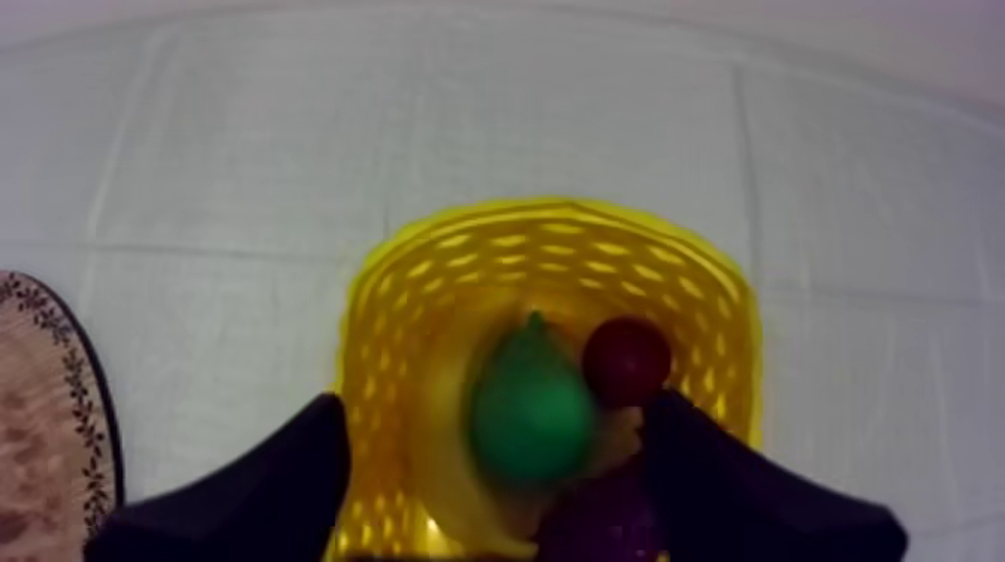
the small red fruit width (real) - 46 mm
the small red fruit at x=625, y=359 to the pear at x=524, y=437 dist - 65 mm
